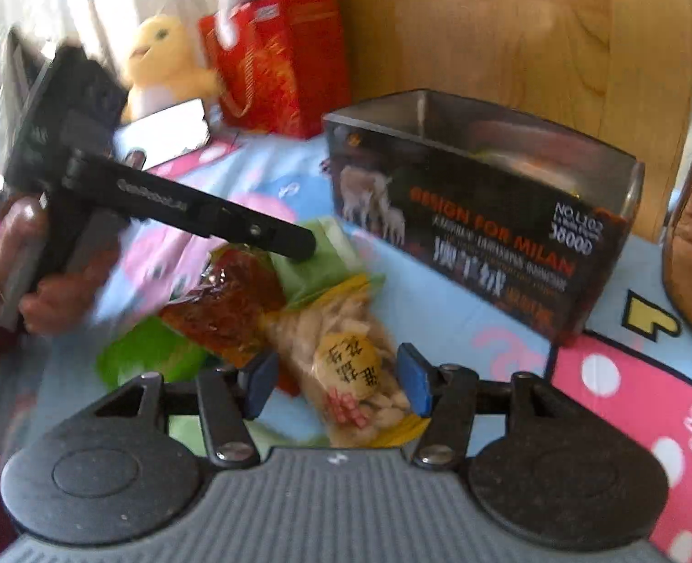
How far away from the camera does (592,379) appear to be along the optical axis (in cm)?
12.0

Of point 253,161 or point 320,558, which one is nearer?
point 320,558

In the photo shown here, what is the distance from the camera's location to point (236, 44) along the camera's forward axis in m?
0.334

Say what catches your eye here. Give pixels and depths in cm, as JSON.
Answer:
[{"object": "yellow label", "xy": [349, 355], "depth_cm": 13.6}, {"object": "phone", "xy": [162, 131], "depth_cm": 37.5}, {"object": "yellow plush chick", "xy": [162, 58], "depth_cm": 33.8}, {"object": "red pack", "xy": [226, 309], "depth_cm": 16.3}]

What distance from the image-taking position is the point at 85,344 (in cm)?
16.7

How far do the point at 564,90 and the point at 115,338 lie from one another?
0.371m

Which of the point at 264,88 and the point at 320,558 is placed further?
the point at 264,88

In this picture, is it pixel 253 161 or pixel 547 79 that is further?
pixel 253 161

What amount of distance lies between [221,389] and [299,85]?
1.209 ft

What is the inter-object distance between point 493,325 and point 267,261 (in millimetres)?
121

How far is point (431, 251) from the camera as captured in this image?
0.178 meters

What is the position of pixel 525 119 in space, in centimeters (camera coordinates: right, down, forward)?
(11.0, -9.8, 17.1)

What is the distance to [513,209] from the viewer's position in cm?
12.5

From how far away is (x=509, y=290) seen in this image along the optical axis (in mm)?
148

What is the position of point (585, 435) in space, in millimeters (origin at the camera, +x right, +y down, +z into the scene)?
(51, 33, 54)

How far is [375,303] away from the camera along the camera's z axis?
0.172 metres

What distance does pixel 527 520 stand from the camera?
38mm

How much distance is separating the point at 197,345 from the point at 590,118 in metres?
0.320
